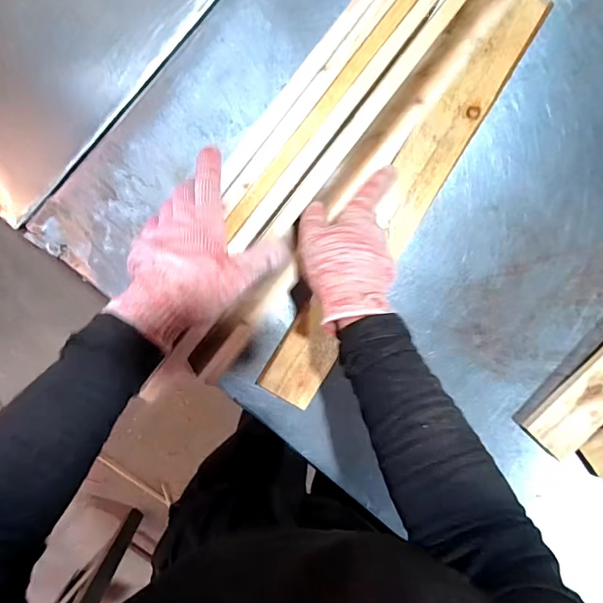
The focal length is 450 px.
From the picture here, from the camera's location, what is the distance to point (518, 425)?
0.517m

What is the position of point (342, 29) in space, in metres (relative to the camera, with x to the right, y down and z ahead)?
(0.037, -0.248, 0.406)

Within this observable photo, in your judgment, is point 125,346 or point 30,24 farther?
point 30,24

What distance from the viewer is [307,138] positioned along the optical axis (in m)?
0.414

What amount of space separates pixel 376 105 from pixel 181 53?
210 mm

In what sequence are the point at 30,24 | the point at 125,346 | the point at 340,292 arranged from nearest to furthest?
the point at 125,346, the point at 340,292, the point at 30,24

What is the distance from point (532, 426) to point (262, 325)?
32.4cm

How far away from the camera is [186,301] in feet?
1.128

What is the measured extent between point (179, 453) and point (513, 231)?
3.480 ft

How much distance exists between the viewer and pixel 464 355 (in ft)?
1.652

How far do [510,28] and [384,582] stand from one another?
507 millimetres

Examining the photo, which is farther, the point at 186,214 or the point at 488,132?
the point at 488,132

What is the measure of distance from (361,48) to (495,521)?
398mm

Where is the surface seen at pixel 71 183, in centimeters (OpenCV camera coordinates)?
(-23.8, -12.2, 45.6)

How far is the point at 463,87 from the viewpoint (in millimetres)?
463

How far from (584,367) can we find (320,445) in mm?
311

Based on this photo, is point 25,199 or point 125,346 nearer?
point 125,346

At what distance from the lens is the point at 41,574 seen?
1115 millimetres

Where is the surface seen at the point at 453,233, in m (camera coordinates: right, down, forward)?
(0.165, -0.074, 0.491)

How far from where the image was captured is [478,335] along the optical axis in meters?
0.505

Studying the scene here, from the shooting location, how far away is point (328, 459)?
0.504 meters

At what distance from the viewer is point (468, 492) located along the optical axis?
307 mm

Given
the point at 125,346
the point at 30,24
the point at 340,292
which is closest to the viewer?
the point at 125,346
